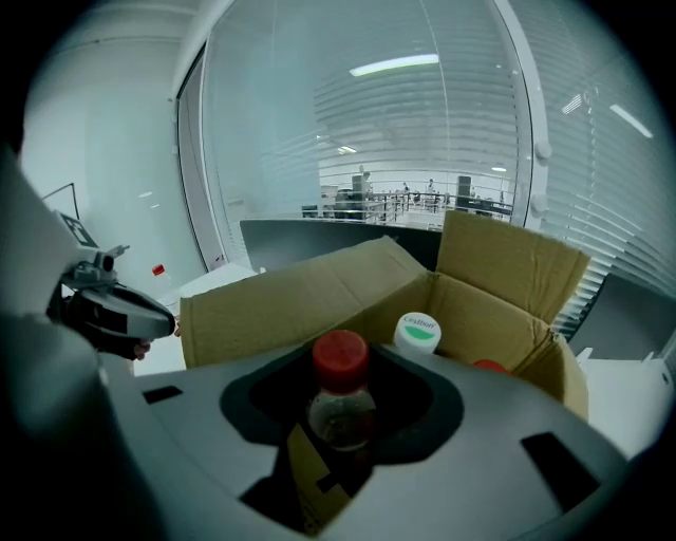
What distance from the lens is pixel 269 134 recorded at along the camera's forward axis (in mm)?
436

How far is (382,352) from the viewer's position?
0.082 m

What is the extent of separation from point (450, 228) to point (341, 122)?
372 millimetres

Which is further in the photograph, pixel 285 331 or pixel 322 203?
pixel 322 203

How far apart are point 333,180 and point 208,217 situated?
1975mm

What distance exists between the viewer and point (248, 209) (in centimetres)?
65.1

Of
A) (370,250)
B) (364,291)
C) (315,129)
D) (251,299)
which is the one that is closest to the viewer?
(251,299)

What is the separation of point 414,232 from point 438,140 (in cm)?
20.3

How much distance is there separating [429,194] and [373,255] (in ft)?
0.682

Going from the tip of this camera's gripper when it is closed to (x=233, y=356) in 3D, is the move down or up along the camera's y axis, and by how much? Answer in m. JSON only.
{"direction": "down", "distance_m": 0.020}

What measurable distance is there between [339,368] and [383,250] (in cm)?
19.1

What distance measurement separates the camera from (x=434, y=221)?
0.312 metres

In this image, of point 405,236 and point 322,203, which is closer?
point 405,236

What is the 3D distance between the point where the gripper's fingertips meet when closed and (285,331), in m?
0.046

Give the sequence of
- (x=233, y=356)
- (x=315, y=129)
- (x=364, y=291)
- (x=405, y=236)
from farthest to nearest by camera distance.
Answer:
(x=315, y=129), (x=405, y=236), (x=364, y=291), (x=233, y=356)

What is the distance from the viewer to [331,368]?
0.081 meters

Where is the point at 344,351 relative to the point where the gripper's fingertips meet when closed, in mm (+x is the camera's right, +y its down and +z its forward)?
(10, 0, -16)

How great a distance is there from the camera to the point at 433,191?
0.955 feet

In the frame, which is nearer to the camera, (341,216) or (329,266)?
(329,266)

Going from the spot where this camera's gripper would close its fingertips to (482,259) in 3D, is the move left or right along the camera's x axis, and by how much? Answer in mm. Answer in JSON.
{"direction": "right", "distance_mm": 175}

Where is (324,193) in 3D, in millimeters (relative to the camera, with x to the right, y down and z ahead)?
(-44, -209, 443)

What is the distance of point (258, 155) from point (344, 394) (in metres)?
0.721

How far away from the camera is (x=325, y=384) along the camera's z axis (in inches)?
3.24

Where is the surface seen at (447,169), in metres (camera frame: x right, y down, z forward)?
(0.217, -0.193, 0.257)

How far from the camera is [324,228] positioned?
38.8cm

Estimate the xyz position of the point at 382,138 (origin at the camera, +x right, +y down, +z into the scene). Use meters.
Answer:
(0.096, -0.282, 0.295)

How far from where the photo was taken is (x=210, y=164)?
0.656 m
